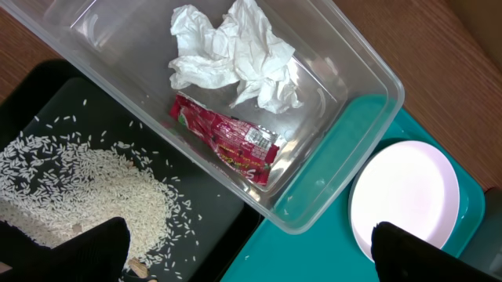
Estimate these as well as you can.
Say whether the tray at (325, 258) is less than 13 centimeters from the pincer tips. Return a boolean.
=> false
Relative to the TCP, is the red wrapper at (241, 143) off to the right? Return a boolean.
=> false
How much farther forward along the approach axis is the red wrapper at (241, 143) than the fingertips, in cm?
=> 20.2 centimeters ahead.
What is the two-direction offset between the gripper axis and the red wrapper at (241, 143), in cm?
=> In the end effector's frame, pointing the fingers straight at the red wrapper at (241, 143) calls for a shift of 1.3 centimeters to the left and 6.4 centimeters down.
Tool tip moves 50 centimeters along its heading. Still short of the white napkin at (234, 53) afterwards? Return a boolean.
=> false
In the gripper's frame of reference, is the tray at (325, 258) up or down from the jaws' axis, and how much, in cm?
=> The up/down offset of the tray at (325, 258) from the tool axis, in the gripper frame, is 23.3 centimeters down.
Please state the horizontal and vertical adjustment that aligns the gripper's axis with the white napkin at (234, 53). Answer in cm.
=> Go 1.8 centimeters to the left and 3.9 centimeters up.
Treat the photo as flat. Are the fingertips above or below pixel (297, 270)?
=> The fingertips appear above pixel (297, 270) in the photo.
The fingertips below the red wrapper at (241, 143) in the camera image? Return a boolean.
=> True.
